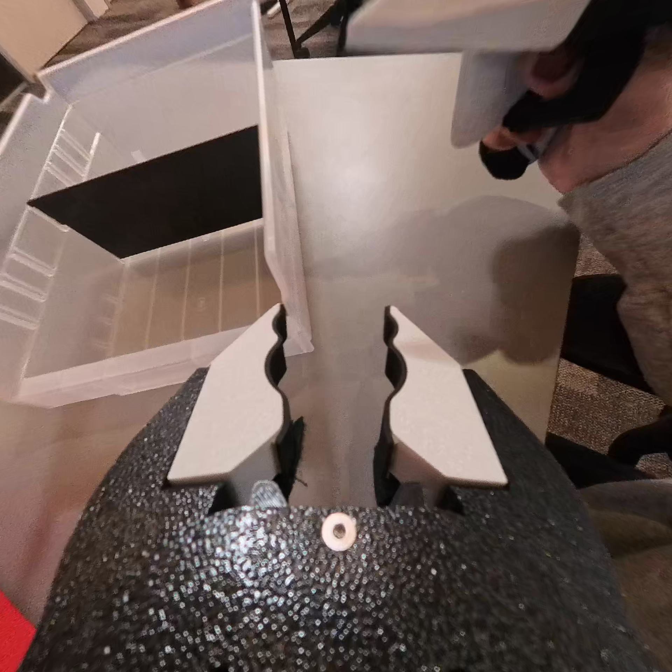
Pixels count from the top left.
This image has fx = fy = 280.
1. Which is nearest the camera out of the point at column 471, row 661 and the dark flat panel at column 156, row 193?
The point at column 471, row 661.
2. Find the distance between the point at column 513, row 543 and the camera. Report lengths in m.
0.052 m.
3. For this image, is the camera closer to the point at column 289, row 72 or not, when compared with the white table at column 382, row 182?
No.
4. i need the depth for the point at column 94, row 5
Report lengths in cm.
279.2 cm.
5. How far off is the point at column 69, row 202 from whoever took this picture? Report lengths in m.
0.220 m.
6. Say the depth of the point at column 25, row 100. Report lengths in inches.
9.3 in.
